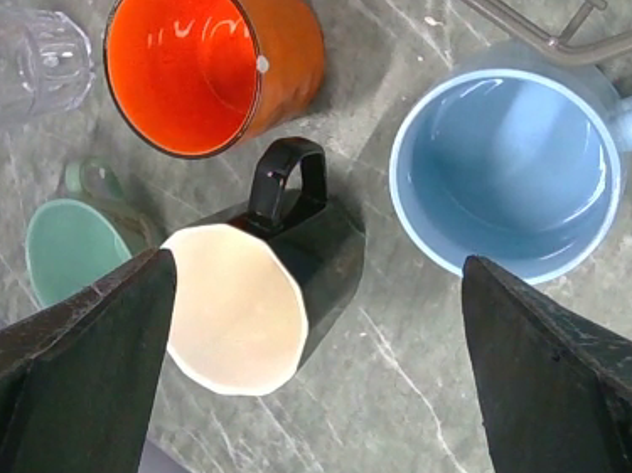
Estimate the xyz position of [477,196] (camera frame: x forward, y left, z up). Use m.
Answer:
(0.345, -0.085, 0.022)

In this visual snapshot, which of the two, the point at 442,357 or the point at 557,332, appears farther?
the point at 442,357

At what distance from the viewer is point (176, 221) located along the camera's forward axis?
1.443 feet

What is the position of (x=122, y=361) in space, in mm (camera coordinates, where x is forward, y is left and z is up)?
(113, 32, -21)

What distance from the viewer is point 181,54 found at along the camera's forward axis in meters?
0.359

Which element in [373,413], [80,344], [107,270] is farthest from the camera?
[107,270]

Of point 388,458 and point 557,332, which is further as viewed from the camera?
point 388,458

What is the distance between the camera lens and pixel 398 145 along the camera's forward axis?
0.893ft

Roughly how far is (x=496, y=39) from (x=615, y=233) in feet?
0.378

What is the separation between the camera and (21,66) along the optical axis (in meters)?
0.428

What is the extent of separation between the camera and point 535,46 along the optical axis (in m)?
0.231

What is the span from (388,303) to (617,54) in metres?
0.213

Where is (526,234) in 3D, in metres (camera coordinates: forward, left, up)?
(0.334, -0.107, 0.001)

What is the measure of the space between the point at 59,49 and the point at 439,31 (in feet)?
0.799

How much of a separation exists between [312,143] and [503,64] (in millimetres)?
94

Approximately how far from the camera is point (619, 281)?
1.112 feet

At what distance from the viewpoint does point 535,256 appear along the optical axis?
29.1 cm

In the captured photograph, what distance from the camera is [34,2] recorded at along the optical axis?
16.95 inches

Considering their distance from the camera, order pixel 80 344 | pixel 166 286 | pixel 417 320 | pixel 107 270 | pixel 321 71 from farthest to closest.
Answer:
pixel 107 270, pixel 417 320, pixel 321 71, pixel 166 286, pixel 80 344

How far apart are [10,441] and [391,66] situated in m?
0.307

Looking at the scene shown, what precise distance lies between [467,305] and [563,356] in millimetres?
51

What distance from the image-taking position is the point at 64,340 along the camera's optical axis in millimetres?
95
